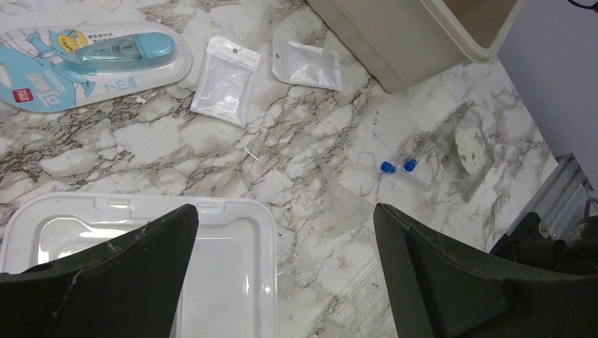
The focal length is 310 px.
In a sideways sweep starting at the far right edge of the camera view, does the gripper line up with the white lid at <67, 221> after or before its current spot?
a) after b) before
a)
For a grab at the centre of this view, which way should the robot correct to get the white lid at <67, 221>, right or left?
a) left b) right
a)
